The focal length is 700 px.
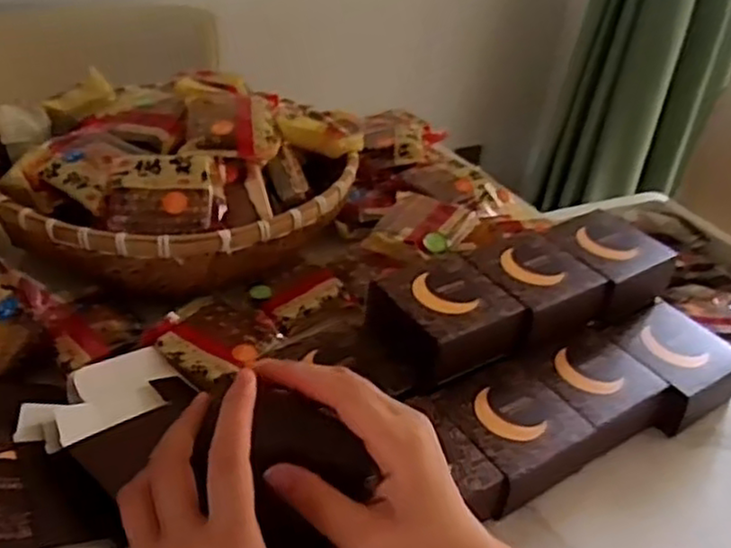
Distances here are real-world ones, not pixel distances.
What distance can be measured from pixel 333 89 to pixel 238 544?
1.403 metres

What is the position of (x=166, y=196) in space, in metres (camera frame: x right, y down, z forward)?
(-0.162, -0.064, 0.563)

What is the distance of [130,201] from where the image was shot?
1.843ft

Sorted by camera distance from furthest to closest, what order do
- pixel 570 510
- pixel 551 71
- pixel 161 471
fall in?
pixel 551 71 > pixel 570 510 > pixel 161 471

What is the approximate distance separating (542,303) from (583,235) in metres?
0.112

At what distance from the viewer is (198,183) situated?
568 mm

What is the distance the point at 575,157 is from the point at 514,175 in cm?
38.2

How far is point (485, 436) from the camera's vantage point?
498mm

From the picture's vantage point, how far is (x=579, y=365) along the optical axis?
22.12 inches

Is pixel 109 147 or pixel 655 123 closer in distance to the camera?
pixel 109 147

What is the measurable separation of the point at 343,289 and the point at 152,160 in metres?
0.201

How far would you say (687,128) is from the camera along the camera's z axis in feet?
4.506

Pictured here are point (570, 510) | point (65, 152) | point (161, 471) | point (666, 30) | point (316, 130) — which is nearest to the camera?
point (161, 471)

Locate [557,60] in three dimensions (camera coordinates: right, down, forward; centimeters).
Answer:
(45.4, -51.0, 169.6)

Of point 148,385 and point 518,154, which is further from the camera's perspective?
point 518,154

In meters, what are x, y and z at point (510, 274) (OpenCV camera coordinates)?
(0.114, 0.000, 0.571)

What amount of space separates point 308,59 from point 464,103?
0.387 metres

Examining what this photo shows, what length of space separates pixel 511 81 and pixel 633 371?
1264mm

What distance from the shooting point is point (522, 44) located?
1.655m

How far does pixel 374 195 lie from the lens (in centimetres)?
75.4

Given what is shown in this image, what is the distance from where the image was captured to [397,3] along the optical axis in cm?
151.5

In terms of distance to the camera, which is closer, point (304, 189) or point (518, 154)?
point (304, 189)

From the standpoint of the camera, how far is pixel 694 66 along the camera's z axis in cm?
133.7
